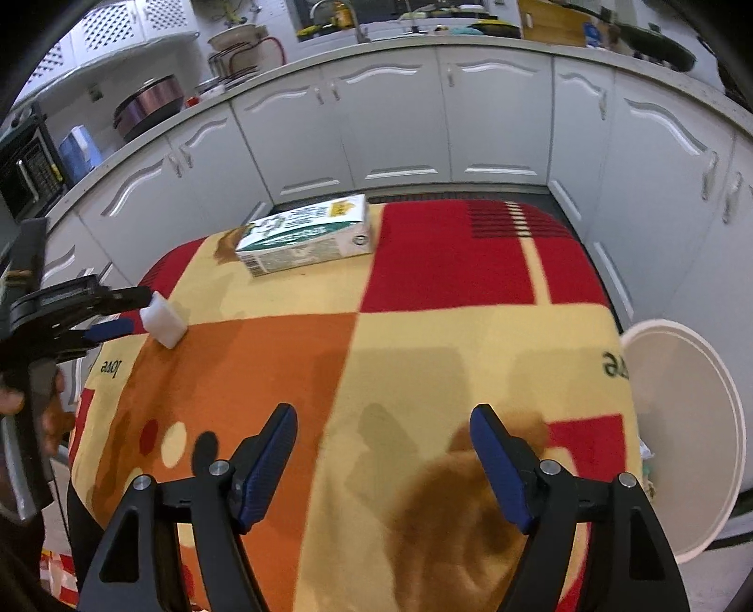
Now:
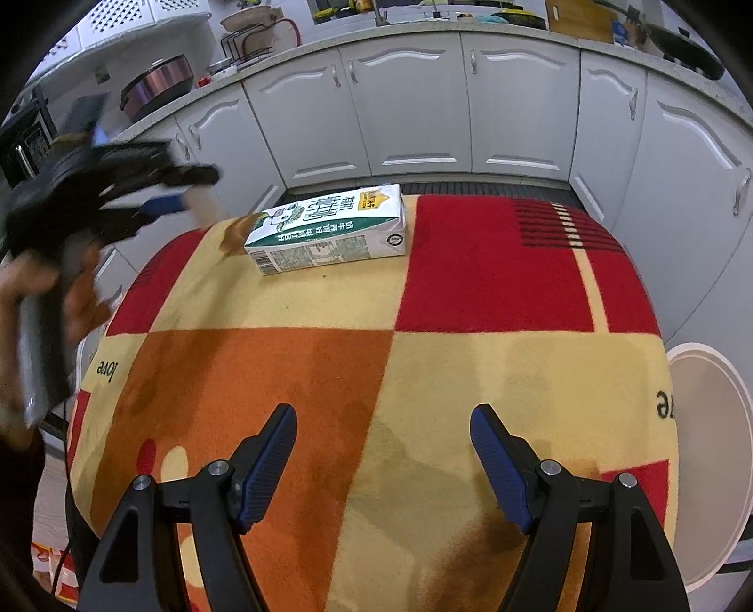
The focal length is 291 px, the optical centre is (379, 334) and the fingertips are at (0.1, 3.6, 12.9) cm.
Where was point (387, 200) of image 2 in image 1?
[353, 208]
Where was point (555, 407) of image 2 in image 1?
[498, 369]
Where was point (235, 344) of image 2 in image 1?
[229, 335]
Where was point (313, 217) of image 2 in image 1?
[292, 225]
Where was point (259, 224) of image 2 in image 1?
[247, 232]
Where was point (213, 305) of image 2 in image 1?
[209, 304]
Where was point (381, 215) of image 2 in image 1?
[348, 220]
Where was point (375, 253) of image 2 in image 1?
[345, 253]
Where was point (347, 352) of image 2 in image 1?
[320, 333]
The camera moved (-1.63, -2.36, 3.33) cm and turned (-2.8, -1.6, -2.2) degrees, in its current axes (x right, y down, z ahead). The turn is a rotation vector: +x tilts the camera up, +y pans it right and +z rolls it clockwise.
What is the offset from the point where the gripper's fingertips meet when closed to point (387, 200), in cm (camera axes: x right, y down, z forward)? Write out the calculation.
Same point in image 1: (353, 208)
Lens distortion: too large to triangulate
Depth ≈ 18.5 cm
Right of the camera ≈ 0.6 cm
Down from the camera ≈ -9.2 cm
From the fingertips = (right, down, depth) - fingertips = (0.6, -9.2, 18.5) - (0.1, 3.6, 12.9) = (0.5, -12.8, 5.6) cm
Would closing now pinch that exact spot? no
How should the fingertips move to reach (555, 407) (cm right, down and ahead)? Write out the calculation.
Same point in image 1: (498, 369)
Lens distortion: too large to triangulate
Depth ≈ 12.6 cm
Right of the camera ≈ 9.0 cm
Down from the camera ≈ 3.8 cm
From the fingertips = (right, down, depth) - fingertips = (9.0, 3.8, 12.6) - (0.1, 3.6, 12.9) = (8.9, 0.2, -0.3) cm
Would closing now pinch that exact spot? no
